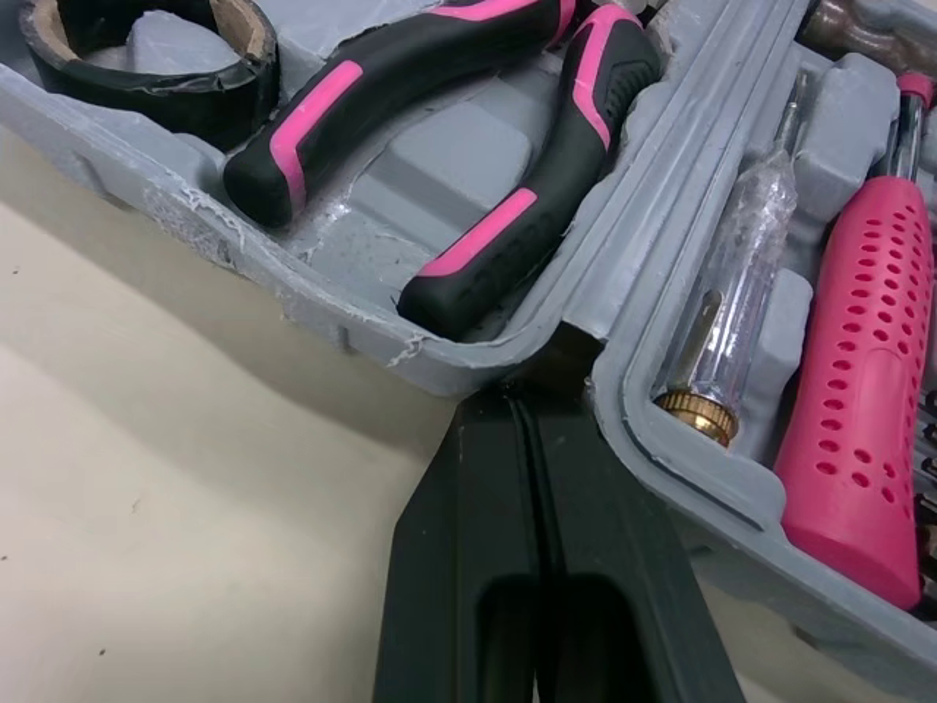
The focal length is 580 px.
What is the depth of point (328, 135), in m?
0.10
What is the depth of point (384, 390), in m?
0.10
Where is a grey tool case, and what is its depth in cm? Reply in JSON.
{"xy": [420, 182], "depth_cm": 11.2}
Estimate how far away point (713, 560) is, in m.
0.08
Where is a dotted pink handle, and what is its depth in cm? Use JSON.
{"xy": [844, 460], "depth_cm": 9.2}
